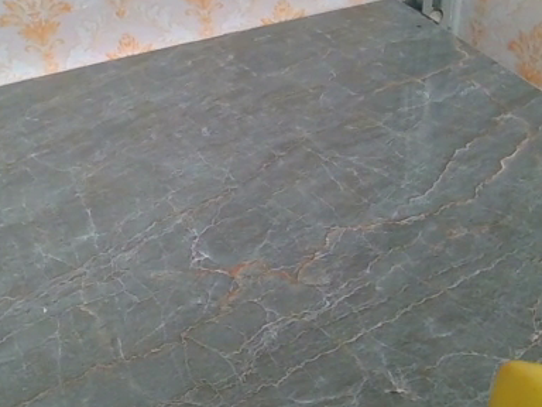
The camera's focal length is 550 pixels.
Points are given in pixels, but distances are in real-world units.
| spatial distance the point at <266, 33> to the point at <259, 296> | 28 cm |
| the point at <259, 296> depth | 23 cm |
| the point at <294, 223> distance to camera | 27 cm |
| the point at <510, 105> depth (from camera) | 33 cm |
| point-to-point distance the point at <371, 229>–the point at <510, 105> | 13 cm |
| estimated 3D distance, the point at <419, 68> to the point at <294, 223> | 17 cm |
